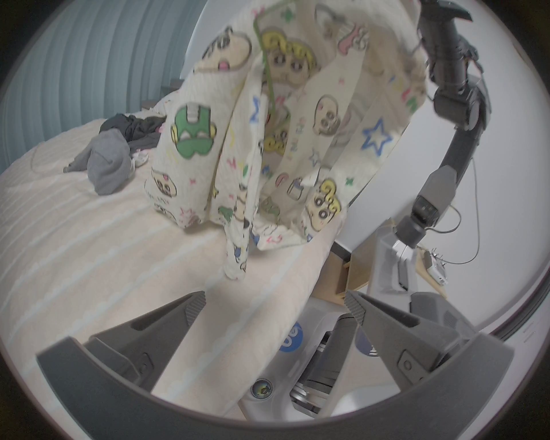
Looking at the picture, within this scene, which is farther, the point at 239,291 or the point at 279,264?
the point at 279,264

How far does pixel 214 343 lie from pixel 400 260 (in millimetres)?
447

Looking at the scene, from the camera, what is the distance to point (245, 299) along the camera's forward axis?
0.716 ft

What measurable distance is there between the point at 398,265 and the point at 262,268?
1.083ft

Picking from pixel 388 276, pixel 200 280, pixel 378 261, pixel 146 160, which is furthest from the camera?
pixel 146 160

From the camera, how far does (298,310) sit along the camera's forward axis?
0.247 m

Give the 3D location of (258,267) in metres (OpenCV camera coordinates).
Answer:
(-0.028, 0.090, 0.269)

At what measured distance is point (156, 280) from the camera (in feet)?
0.602

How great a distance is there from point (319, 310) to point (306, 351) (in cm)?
14.0

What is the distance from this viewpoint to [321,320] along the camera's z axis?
1.314ft

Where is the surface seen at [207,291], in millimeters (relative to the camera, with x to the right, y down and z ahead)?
(-102, 112, 205)

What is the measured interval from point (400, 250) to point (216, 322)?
459 mm

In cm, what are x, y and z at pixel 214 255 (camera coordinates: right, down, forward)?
(-10.7, 6.6, 25.4)

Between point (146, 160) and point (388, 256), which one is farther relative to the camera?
point (146, 160)

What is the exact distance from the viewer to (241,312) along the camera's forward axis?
0.661ft

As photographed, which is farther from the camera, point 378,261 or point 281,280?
point 378,261

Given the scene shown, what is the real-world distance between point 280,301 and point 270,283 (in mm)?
36

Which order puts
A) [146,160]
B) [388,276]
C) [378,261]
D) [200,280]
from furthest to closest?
1. [146,160]
2. [378,261]
3. [388,276]
4. [200,280]

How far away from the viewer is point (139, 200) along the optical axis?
0.261m

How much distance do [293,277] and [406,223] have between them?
35.3cm

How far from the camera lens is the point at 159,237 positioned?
0.233 meters

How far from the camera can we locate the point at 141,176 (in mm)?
309

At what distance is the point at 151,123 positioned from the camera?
0.380 metres
